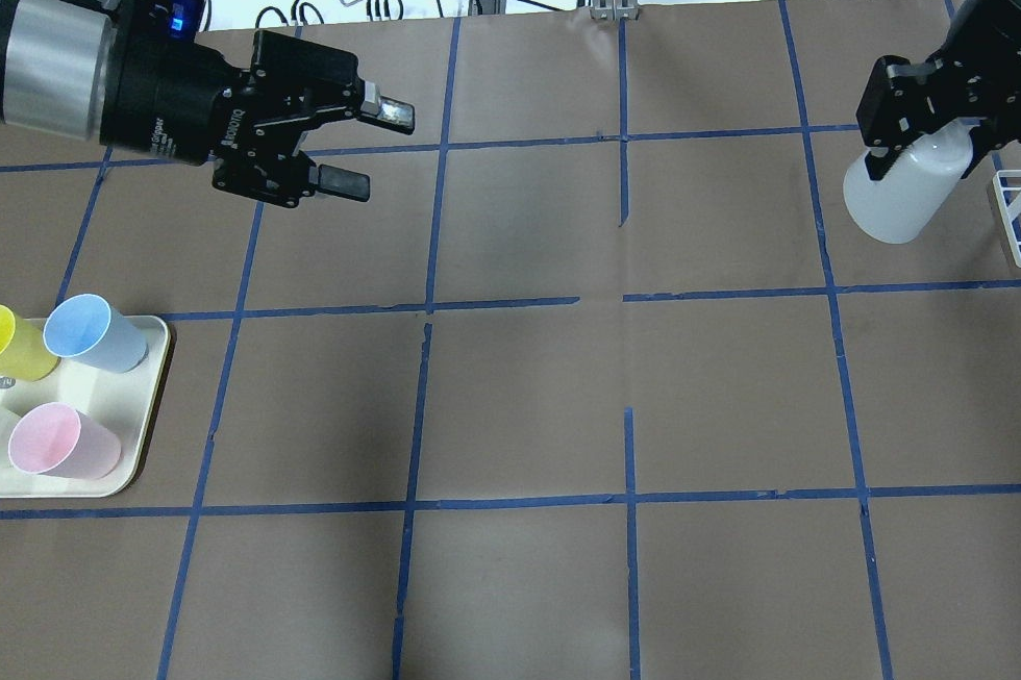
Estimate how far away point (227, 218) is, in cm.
96.0
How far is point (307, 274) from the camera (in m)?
0.922
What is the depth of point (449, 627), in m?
0.742
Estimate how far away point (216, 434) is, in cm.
83.7
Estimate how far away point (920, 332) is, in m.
0.844
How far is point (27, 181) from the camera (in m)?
1.005
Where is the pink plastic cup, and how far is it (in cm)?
(50, 438), 81.1 cm
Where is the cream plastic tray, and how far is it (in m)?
(126, 399), 0.863 m
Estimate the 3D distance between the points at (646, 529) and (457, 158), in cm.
54.5
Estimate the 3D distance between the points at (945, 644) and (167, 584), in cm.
80.2
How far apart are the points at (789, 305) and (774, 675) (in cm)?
39.8
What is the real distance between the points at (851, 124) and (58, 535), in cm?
106.6
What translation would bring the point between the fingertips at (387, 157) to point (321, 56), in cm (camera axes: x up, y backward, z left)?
4.4, 8.5, 1.4
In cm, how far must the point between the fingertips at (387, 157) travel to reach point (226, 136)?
10.4
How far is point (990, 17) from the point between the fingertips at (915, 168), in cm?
16.3
